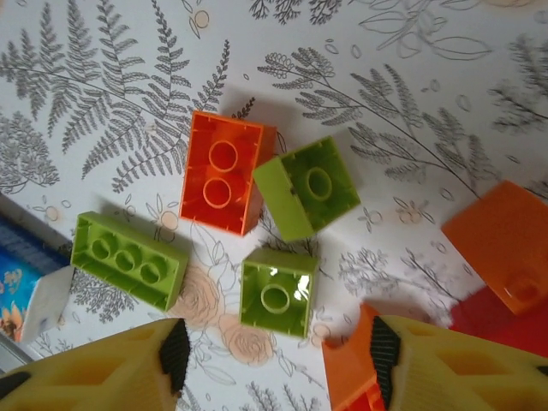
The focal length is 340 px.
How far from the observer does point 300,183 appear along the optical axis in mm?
128

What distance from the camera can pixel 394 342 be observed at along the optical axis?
0.082m

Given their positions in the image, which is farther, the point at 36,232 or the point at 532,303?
the point at 36,232

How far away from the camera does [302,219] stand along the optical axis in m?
0.122

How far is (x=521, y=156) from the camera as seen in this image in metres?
0.129

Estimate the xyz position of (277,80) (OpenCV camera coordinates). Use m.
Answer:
(0.001, -0.056, 0.149)

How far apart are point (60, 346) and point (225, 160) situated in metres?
0.187

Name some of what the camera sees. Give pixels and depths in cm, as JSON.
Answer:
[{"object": "small green brick", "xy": [276, 292], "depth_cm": 15.1}]

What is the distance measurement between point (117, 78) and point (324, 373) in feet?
0.610

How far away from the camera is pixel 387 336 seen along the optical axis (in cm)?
8.6

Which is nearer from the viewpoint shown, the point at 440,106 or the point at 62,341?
the point at 440,106

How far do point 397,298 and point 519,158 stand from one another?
0.252 feet

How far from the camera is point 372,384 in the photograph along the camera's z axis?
12.6 cm

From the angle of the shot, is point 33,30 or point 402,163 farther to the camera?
point 33,30

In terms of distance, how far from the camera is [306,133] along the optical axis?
0.492 feet

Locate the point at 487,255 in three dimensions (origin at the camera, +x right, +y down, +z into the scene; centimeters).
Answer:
(7.6, 1.8, 11.9)

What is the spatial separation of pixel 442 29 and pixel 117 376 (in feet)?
0.500

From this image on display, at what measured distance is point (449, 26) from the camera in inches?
5.01
